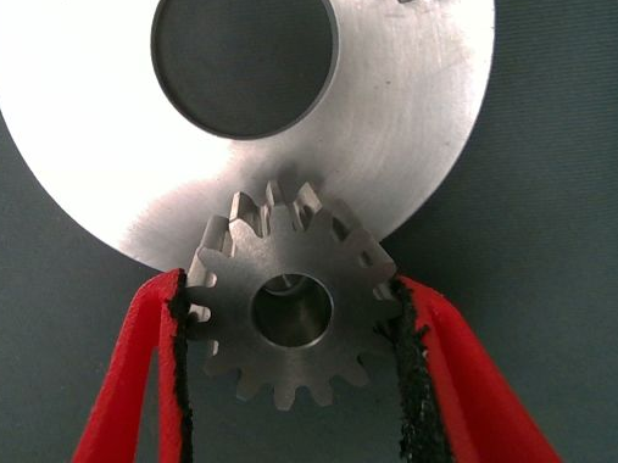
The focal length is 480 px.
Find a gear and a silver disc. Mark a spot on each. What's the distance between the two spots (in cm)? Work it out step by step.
Gear: at (273, 246), depth ≈ 8.7 cm
Silver disc: at (132, 169), depth ≈ 13.0 cm
Difference across the image ≈ 3.9 cm
Depth difference = 13.0 - 8.7 = 4.3 cm
Distance = sqrt(difference across the image^2 + depth difference^2) = sqrt(3.9^2 + 4.3^2) = 5.8 cm
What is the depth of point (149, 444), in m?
0.149
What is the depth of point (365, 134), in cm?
12.8
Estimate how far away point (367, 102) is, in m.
0.127
